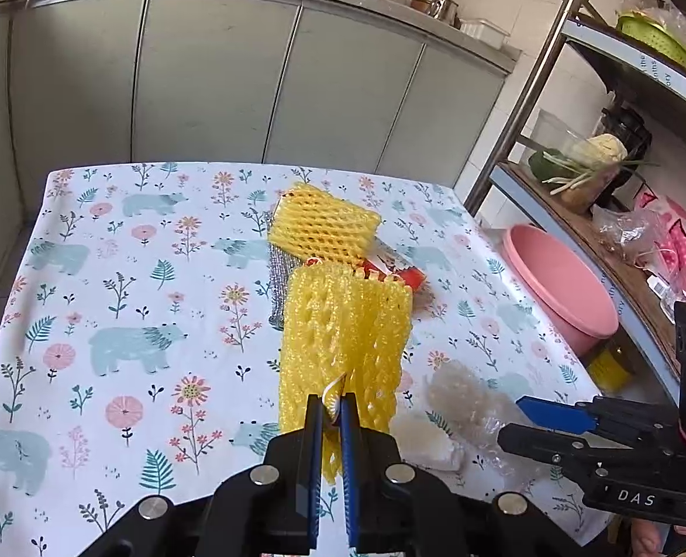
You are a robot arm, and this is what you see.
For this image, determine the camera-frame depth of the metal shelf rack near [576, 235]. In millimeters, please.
It's 563 millimeters away.

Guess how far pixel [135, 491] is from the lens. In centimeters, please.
13.5 centimeters.

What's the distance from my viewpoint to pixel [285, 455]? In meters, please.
Somewhere near 0.085 meters.

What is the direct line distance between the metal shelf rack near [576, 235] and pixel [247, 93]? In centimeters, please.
Roughly 86.6 centimeters.

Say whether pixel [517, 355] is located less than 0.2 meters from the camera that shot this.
nope

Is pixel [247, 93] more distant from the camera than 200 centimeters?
nope

